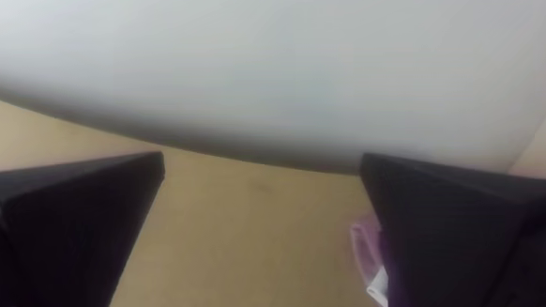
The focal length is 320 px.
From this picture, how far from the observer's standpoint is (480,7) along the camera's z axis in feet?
1.217

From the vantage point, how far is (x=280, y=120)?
55.3cm

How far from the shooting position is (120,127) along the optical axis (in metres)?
0.595

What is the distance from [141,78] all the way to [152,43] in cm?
7.7

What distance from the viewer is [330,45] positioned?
0.439 m

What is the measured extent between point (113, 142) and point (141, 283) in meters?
0.219

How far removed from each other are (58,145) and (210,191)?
24.3 cm

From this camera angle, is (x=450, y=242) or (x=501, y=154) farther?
(x=501, y=154)

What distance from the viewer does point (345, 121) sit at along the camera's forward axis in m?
0.549

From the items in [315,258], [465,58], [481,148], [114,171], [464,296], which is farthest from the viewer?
[481,148]

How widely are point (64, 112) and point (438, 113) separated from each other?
2.446 ft

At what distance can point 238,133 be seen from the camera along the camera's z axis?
0.582m

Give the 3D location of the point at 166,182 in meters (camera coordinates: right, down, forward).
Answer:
(-0.141, 0.043, 0.417)

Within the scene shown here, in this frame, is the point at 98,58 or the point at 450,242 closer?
the point at 450,242

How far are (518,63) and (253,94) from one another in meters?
0.482

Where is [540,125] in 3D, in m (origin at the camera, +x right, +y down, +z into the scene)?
(0.621, -0.020, 0.559)

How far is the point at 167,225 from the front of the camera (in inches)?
14.84

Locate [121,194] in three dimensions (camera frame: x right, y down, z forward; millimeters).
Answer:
(-41, 13, 82)

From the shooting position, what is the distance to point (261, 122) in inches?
21.95

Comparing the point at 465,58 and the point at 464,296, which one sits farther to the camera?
the point at 465,58

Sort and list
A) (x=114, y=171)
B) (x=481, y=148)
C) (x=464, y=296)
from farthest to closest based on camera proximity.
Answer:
(x=481, y=148)
(x=114, y=171)
(x=464, y=296)

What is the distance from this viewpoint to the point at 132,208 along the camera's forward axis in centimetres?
8.9

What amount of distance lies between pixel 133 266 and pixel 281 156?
1.185 feet
